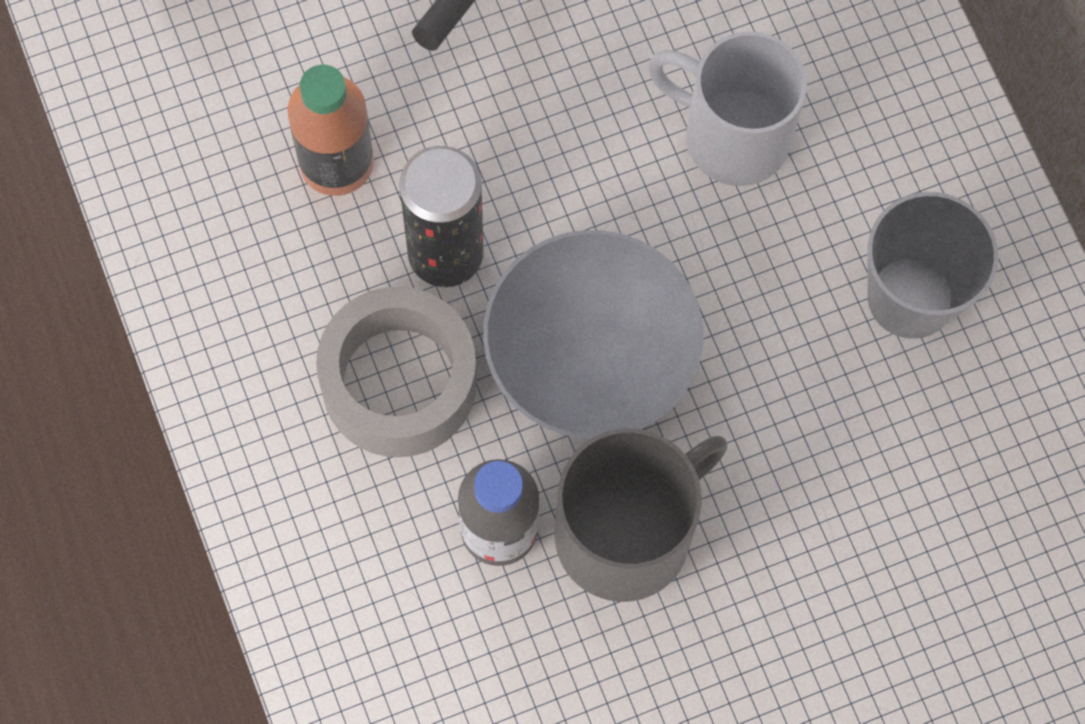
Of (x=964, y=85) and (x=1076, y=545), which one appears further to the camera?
(x=964, y=85)

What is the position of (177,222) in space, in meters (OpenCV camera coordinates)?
(-0.255, -0.098, 1.630)

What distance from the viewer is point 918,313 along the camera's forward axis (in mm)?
1525

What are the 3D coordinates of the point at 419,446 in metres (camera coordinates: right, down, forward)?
(-0.083, 0.057, 1.562)

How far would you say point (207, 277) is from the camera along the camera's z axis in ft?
5.307

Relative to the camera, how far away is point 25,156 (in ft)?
7.749

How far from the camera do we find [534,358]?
62.89 inches

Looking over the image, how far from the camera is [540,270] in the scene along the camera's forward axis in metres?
1.593

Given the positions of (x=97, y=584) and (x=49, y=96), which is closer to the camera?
(x=49, y=96)

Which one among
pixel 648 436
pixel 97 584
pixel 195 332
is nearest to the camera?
pixel 648 436

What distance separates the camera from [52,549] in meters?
2.238

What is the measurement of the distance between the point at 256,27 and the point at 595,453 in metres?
0.419

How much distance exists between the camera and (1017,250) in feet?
5.354

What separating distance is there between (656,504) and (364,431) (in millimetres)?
203

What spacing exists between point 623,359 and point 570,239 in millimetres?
91

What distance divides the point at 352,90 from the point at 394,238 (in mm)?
125

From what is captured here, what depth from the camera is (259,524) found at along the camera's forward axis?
1565 millimetres

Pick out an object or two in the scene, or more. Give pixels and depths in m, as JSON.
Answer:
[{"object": "mug", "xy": [630, 511], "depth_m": 1.567}, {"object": "bottle", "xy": [498, 512], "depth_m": 1.463}]
